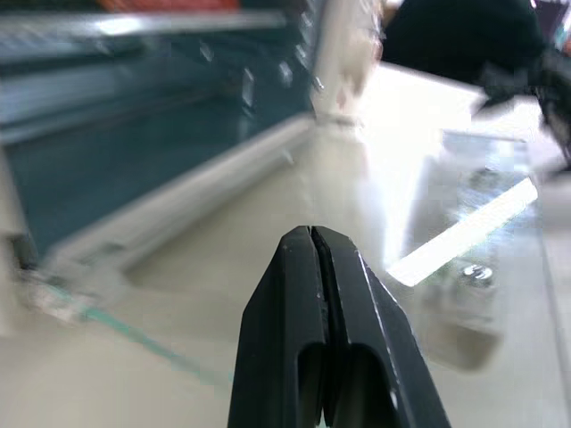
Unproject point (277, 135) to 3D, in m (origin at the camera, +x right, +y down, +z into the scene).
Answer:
(-0.008, -0.076, 0.334)

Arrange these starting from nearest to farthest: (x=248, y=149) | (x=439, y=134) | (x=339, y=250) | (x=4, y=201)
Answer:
1. (x=339, y=250)
2. (x=4, y=201)
3. (x=248, y=149)
4. (x=439, y=134)

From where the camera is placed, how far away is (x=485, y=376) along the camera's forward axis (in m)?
0.17

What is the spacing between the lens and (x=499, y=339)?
194 mm

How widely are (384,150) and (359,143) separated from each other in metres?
0.03

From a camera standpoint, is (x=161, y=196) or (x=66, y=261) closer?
(x=66, y=261)

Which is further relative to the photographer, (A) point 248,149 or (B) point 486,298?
(A) point 248,149

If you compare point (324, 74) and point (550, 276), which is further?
point (324, 74)

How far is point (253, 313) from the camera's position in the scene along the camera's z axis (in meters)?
0.07

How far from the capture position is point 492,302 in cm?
21.3

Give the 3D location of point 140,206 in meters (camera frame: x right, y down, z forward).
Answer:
(-0.082, -0.005, 0.199)

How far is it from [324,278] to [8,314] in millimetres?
147

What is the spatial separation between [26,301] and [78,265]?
0.02 metres

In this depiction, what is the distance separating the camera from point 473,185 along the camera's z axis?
0.33 meters

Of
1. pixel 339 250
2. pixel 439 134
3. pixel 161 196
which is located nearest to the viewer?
pixel 339 250

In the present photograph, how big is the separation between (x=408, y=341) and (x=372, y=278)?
0.046ft

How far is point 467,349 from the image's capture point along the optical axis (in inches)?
7.30

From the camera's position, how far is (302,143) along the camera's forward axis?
366 millimetres

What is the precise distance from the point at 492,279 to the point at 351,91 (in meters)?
0.22

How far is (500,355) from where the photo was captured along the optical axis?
0.19 m

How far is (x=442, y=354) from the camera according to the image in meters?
0.18

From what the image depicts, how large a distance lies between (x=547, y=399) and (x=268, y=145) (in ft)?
0.84

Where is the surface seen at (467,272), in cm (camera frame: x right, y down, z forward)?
(11.9, 3.7, 22.9)
